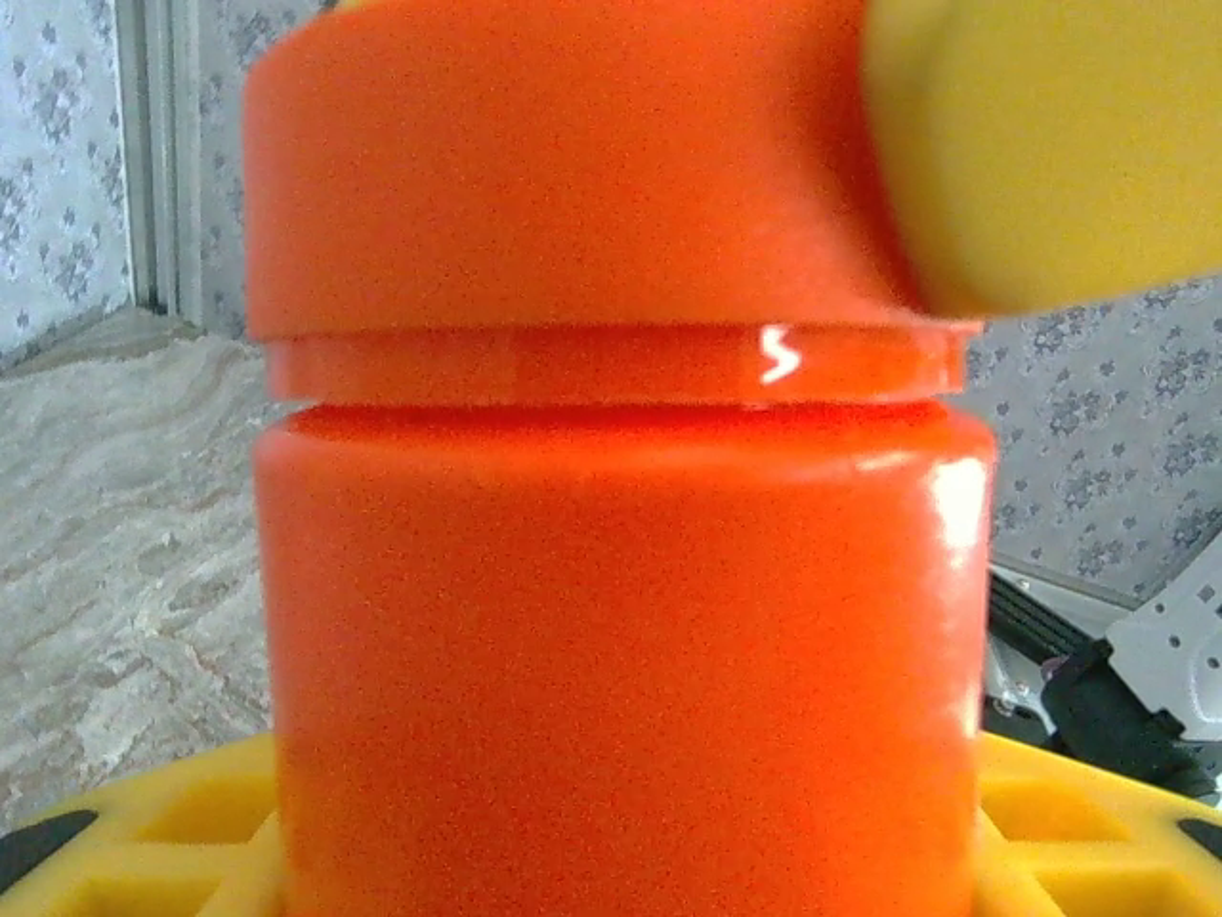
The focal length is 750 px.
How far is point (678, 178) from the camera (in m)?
0.043
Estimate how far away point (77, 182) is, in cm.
57.3
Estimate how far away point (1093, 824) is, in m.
0.065
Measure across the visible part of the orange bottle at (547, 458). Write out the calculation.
Real size ≈ 5.2 cm
Edges: (256, 458), (991, 458)
Apparent size = 991 - 256 = 735 px
